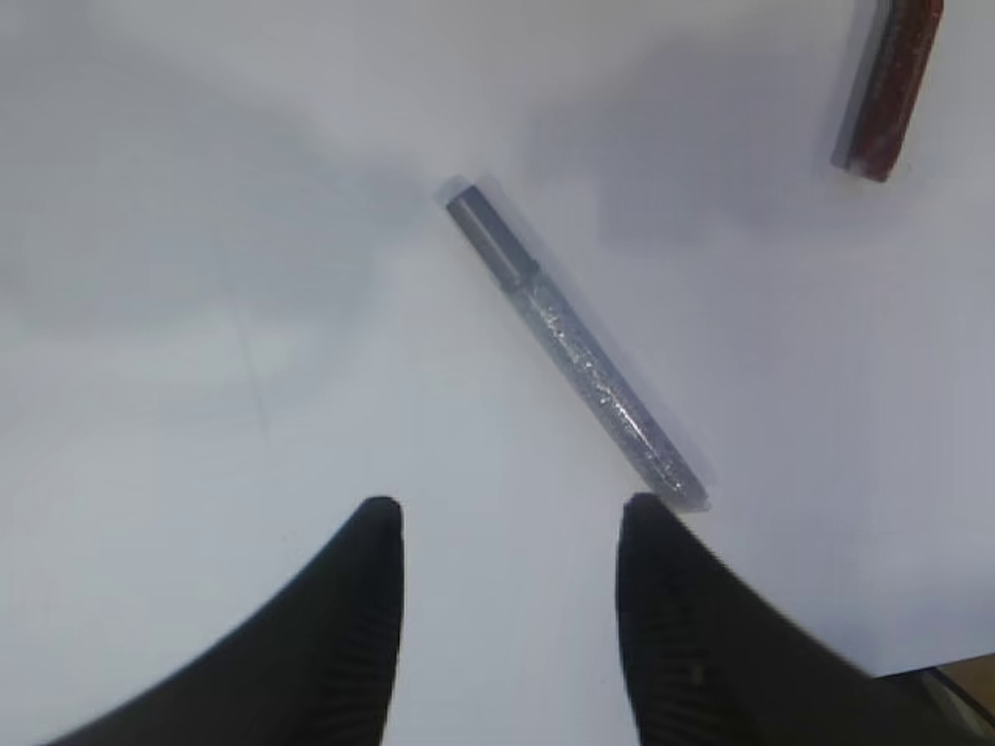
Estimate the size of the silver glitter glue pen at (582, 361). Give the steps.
Real size ≈ 12.8 cm
Opposite edges: (458, 193), (693, 511)
Size in pixels = sqrt((693 - 458)^2 + (511 - 193)^2) = 395 px
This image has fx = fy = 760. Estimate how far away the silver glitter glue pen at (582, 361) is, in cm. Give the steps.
Distance = focal length * real size / size in pixels = 760 * 12.8 / 395 = 24.6 cm
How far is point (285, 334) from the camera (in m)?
0.236
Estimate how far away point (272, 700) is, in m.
0.068
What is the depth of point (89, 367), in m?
0.231
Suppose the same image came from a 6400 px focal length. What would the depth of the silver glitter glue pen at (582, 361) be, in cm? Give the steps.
Distance = focal length * real size / size in pixels = 6400 * 12.8 / 395 = 207.4 cm
